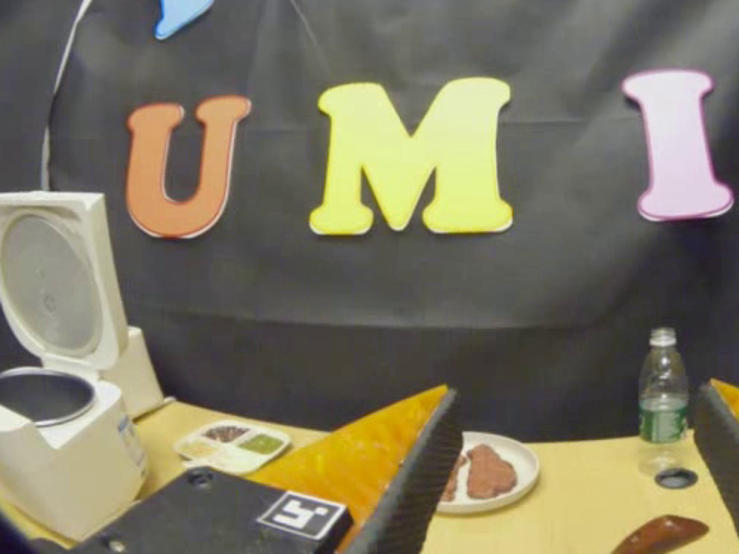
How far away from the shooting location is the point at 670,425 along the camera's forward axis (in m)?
0.46

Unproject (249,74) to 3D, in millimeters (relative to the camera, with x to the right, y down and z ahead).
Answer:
(-276, -426, 868)

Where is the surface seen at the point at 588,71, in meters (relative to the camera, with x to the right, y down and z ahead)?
(0.356, -0.402, 0.682)

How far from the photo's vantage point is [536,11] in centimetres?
71.3

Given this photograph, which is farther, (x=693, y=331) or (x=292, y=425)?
(x=292, y=425)

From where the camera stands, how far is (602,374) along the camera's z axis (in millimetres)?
717

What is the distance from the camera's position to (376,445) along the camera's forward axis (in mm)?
131

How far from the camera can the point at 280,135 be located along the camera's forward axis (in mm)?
861

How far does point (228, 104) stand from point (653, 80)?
32.00 inches

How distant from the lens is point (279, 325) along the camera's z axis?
88.0 centimetres

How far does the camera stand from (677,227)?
2.130 ft

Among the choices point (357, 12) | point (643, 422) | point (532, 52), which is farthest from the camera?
point (357, 12)

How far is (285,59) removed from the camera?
34.01 inches

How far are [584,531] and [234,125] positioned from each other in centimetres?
92.4

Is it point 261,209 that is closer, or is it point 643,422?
point 643,422

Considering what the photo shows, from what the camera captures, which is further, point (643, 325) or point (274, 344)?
point (274, 344)

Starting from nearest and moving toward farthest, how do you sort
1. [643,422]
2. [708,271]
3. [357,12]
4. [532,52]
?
[643,422] < [708,271] < [532,52] < [357,12]

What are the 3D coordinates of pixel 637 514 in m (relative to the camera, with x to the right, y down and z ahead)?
(0.260, 0.325, 0.422)

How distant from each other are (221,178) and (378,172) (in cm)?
32.4

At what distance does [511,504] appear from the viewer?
0.51 m

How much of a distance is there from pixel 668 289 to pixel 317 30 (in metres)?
0.87

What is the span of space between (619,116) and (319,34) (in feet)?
2.02

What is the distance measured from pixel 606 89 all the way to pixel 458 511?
773mm
